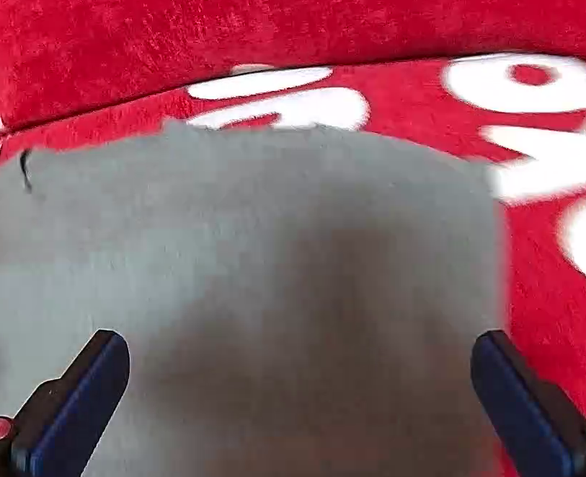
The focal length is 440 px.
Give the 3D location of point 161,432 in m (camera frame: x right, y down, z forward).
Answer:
(-0.048, 0.071, 0.147)

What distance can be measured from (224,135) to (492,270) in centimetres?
16.2

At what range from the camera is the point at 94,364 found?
9.3 centimetres

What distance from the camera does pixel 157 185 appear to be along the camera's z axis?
0.234m

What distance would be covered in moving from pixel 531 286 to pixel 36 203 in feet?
0.917

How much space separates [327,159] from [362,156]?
0.017 metres

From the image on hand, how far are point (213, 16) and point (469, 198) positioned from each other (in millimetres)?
184

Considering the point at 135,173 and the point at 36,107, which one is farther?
the point at 36,107

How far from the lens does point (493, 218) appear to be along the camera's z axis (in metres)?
0.174

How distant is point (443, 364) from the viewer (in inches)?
5.64

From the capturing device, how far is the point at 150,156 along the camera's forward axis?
25.4 centimetres

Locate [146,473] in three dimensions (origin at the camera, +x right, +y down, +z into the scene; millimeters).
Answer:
(-52, 85, 138)

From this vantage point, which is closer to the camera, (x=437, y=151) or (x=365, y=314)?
(x=365, y=314)

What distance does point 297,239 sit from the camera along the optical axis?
7.44 inches

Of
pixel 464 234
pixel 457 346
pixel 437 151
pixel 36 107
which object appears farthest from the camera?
pixel 36 107

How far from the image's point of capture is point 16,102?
301 mm

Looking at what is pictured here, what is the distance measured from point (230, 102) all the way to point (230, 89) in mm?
13

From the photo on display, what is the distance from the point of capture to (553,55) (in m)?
0.259

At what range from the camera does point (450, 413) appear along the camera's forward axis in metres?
0.132

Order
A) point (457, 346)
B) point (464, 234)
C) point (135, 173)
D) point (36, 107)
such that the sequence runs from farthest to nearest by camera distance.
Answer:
point (36, 107)
point (135, 173)
point (464, 234)
point (457, 346)

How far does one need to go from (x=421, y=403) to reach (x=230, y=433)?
66mm

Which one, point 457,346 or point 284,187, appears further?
point 284,187

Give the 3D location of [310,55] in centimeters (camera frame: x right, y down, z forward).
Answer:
(1.1, -12.0, 27.5)
